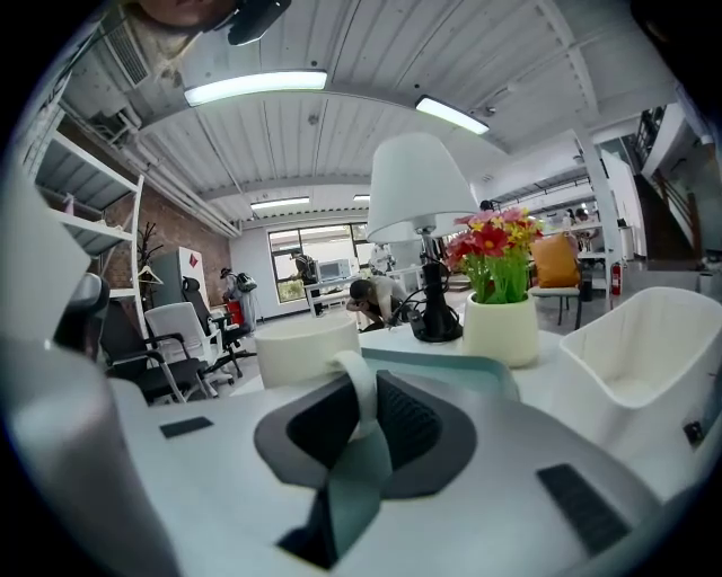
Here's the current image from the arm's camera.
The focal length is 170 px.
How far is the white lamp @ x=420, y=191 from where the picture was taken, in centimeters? 21.2
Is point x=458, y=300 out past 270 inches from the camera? Nope
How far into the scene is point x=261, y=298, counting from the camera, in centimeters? 444.5
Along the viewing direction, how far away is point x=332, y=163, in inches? 106.2
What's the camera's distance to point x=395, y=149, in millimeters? 232
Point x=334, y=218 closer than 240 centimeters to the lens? Nope
